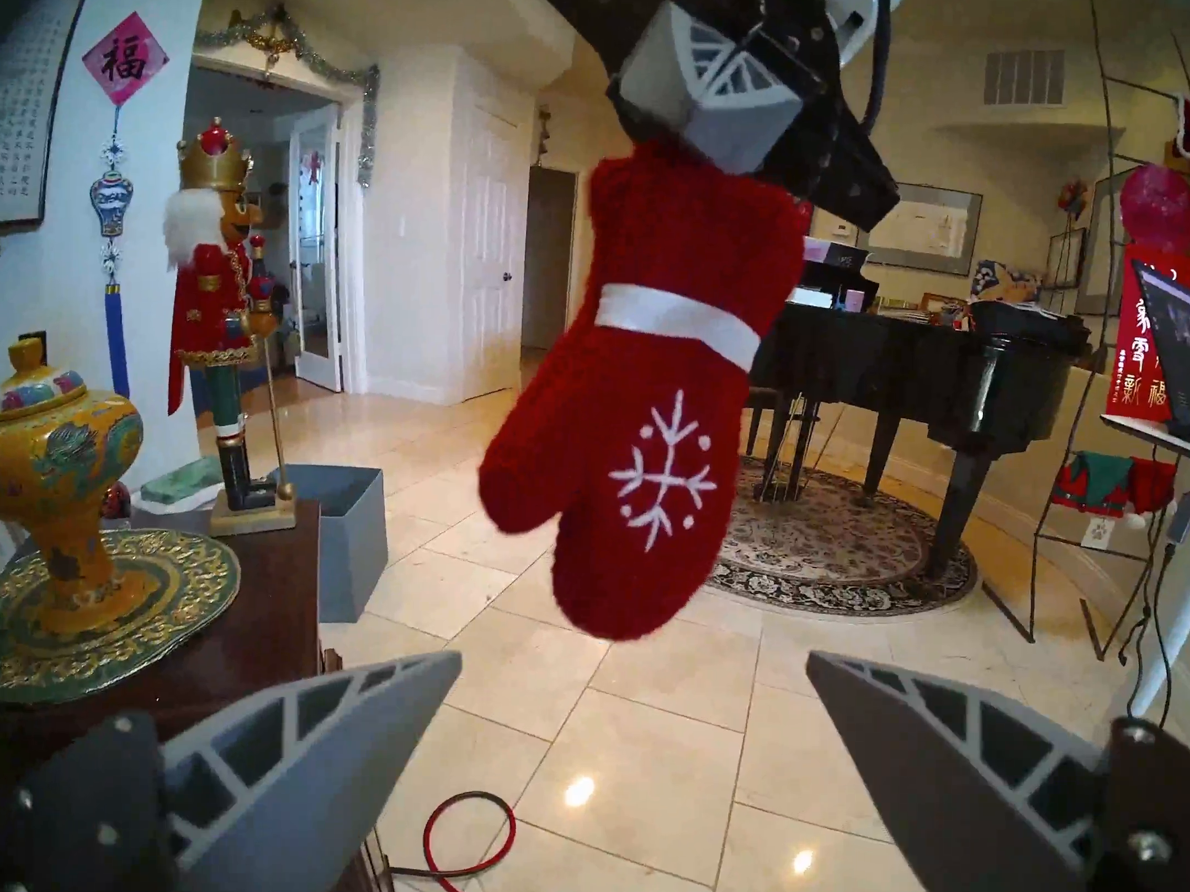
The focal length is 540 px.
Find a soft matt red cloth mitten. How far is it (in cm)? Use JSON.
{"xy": [616, 441], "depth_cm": 13.8}
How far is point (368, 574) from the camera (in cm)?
153.2
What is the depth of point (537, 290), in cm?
492.9
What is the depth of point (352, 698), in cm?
8.1
